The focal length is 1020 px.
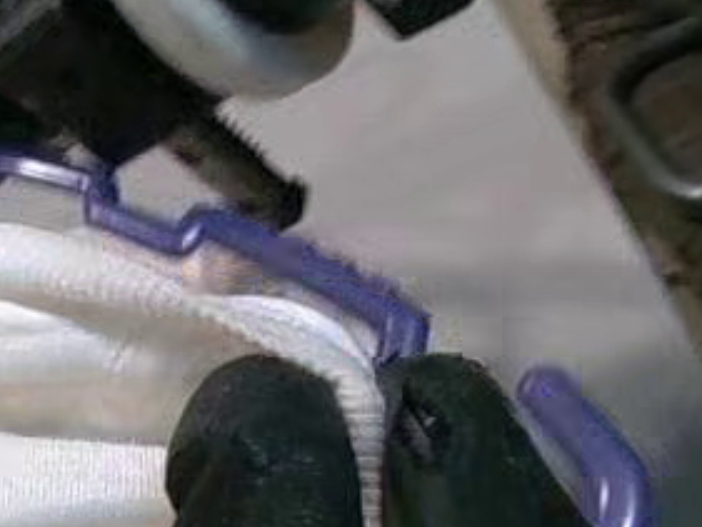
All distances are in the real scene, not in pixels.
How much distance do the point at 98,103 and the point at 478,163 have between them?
17.4 cm

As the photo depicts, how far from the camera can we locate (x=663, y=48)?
2.768 ft

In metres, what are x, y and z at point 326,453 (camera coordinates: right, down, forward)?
(-0.002, 0.014, 0.075)

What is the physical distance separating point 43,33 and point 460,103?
217mm

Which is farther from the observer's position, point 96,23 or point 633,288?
point 633,288

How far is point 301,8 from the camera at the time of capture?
18.2 cm

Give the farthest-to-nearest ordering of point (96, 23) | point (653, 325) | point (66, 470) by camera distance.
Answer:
point (653, 325) > point (96, 23) > point (66, 470)

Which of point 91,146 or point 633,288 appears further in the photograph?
point 633,288

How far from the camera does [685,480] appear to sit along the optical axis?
0.226 metres

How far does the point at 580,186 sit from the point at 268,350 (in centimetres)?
23.4

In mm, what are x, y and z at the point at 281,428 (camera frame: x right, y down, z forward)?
(-5, 13, 76)

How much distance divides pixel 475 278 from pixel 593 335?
46 mm

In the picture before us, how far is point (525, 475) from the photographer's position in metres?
0.073

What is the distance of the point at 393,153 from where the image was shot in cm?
37.1

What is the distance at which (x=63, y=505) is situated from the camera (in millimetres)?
102

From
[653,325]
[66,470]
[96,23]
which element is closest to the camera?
[66,470]

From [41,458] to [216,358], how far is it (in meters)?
0.024

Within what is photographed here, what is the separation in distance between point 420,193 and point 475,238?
0.118ft

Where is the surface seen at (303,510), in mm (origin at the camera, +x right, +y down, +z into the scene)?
(-3, 17, 67)

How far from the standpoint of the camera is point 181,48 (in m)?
0.178

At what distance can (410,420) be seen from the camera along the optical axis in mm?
81

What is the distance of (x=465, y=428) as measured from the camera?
0.256ft
